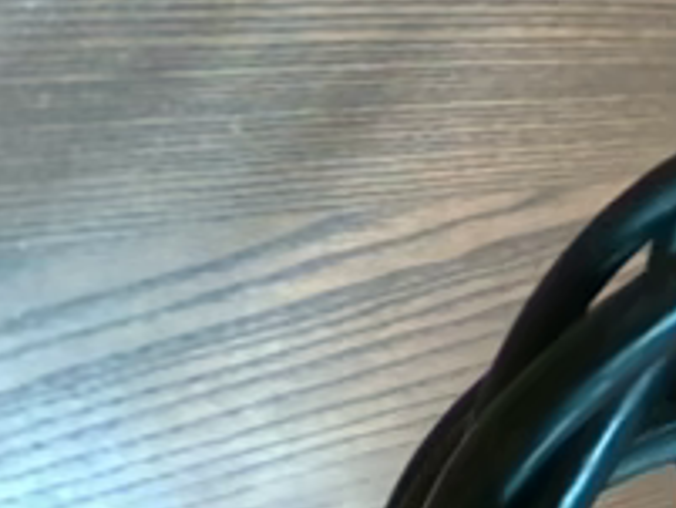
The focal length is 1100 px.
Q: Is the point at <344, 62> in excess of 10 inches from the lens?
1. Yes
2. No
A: 1
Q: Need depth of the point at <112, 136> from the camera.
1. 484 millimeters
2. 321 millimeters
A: 2
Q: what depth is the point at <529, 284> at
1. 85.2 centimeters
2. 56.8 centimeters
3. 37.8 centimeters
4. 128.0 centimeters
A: 3
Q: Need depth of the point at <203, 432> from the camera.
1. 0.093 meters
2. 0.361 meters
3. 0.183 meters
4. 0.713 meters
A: 2
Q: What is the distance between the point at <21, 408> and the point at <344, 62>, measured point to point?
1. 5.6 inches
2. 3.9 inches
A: 1
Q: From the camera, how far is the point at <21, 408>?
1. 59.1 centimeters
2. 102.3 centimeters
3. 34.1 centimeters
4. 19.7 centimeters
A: 3
